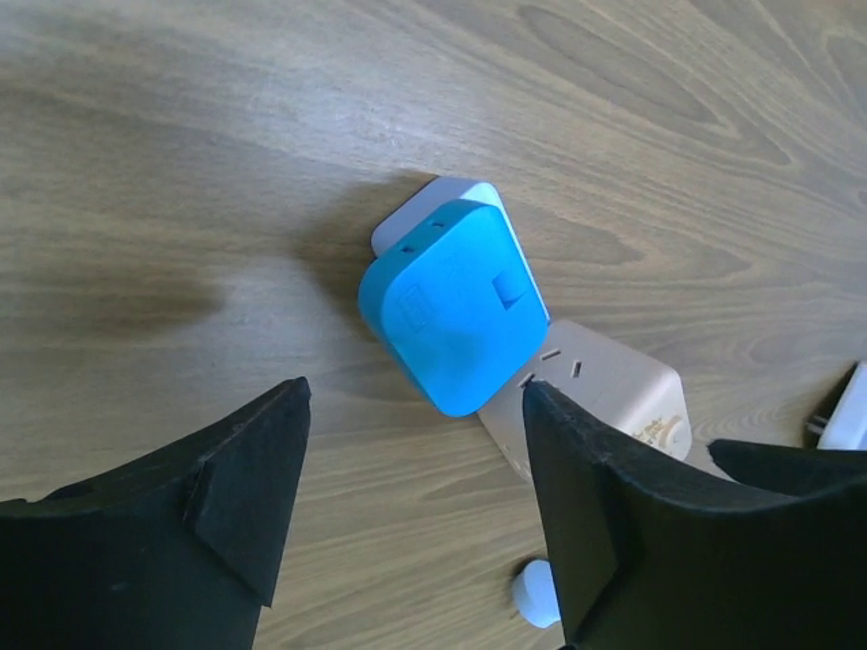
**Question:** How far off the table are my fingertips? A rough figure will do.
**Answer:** About 6 centimeters

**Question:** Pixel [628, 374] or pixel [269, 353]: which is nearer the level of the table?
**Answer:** Pixel [269, 353]

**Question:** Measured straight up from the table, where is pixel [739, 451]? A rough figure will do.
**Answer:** About 9 centimeters

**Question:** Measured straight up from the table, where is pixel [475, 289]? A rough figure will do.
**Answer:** About 5 centimeters

